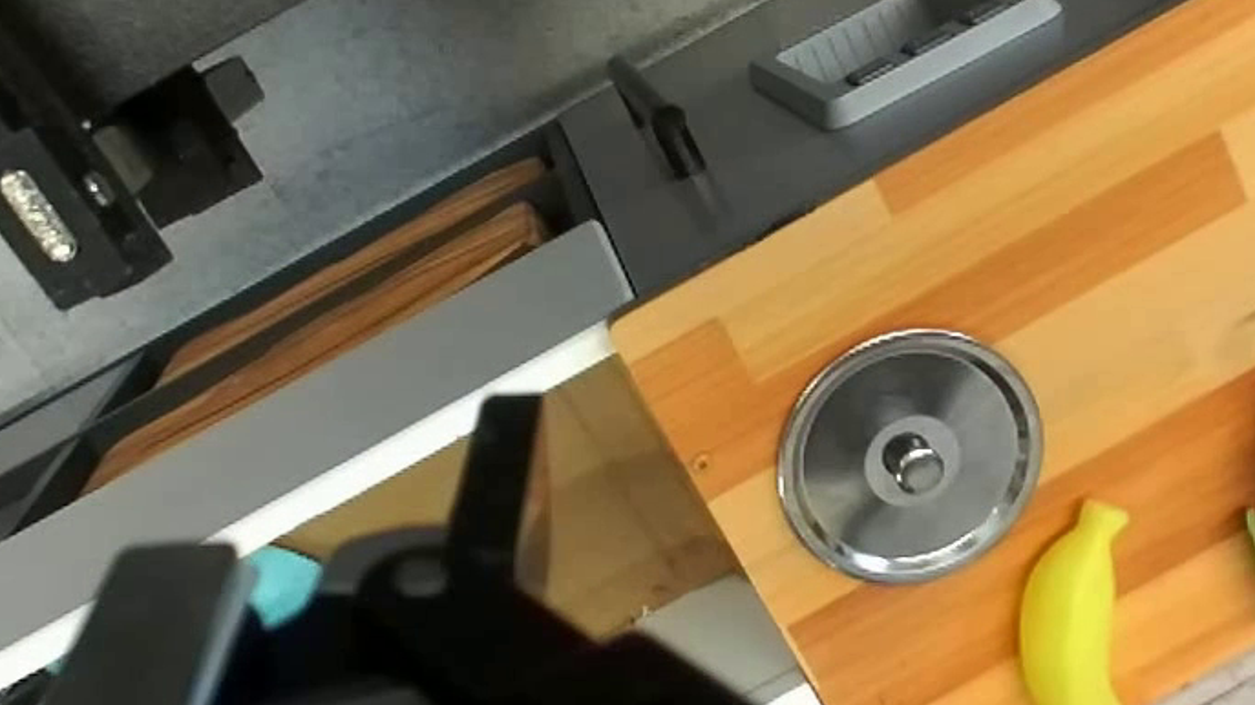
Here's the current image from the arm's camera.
### I'd like to know the width of the lid located at column 912, row 453.
0.093m

### Depth to the lid located at column 912, row 453, please.
0.462m

